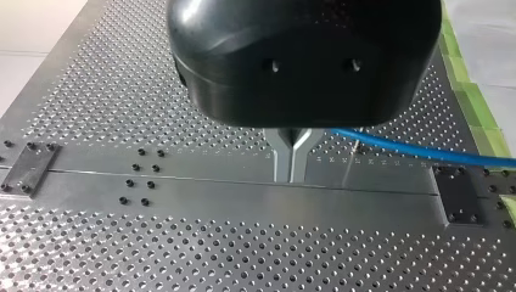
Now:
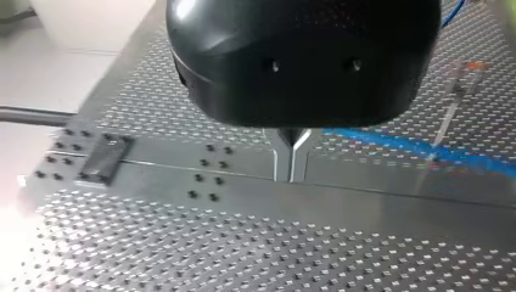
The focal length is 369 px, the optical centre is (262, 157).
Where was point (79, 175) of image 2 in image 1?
[1, 188]
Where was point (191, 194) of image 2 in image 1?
[123, 200]
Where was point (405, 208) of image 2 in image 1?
[333, 201]
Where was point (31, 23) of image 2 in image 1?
out of view
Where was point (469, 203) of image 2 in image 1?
[391, 193]
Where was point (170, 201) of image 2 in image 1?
[101, 209]
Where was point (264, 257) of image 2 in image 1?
[199, 258]
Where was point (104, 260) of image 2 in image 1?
[30, 275]
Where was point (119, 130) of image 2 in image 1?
[46, 138]
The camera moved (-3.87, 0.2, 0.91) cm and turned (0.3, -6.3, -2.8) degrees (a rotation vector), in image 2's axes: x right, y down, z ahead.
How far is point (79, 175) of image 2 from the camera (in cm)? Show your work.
Same point in image 1: (1, 188)
Lens distortion: small
With the camera's turn undone = (1, 188) rotated by (-0.3, 6.3, 2.8) degrees = (56, 177)
Disparity in x = 56 - 79 = -23 px
Pixels from centre = 56 - 262 = -206 px
Depth = (focal length * move right - pixels from centre * move ahead) / disparity = (369 * (-3.87) - (-206) * 0.91) / (-23) = (-1428.03 - (-187.46)) / (-23) = -1240.57 / (-23) = 53.9 cm
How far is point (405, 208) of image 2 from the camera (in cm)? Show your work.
Same point in image 1: (333, 201)
Lens distortion: small
With the camera's turn undone = (333, 201) rotated by (-0.3, 6.3, 2.8) degrees = (374, 209)
Disparity in x = 374 - 405 = -31 px
Pixels from centre = 374 - 262 = 112 px
Depth = (focal length * move right - pixels from centre * move ahead) / disparity = (369 * (-3.87) - 112 * 0.91) / (-31) = (-1428.03 - 101.92) / (-31) = -1529.95 / (-31) = 49.4 cm
